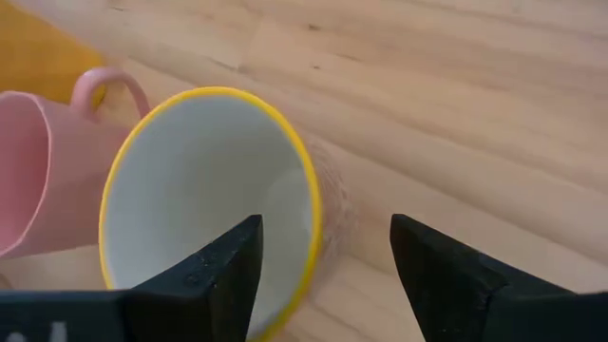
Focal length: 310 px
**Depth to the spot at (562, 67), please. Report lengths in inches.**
6.0

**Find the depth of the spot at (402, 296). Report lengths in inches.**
6.5

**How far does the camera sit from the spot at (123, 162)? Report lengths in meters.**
0.120

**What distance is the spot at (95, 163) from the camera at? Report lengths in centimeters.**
16.5

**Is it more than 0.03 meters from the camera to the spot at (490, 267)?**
yes

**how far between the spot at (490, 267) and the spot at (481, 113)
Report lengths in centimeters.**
12.4

